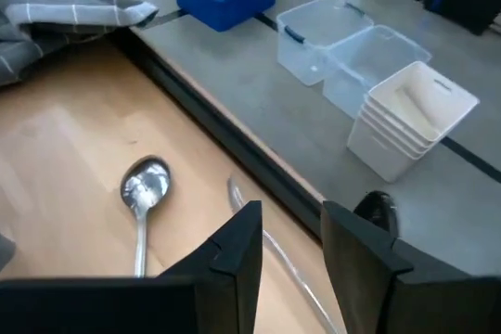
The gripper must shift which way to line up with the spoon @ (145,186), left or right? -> Going by the photo, left.
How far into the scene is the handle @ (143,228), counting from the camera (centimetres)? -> It's about 23 centimetres away.
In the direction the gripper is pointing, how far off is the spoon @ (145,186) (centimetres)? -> 13 centimetres.
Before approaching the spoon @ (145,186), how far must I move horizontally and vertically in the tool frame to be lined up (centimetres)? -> The in-plane displacement from the gripper axis to the spoon @ (145,186) amounts to 11 centimetres to the left and 5 centimetres down.
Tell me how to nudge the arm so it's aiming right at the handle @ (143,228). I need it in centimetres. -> 10 centimetres to the left and 7 centimetres down should do it.
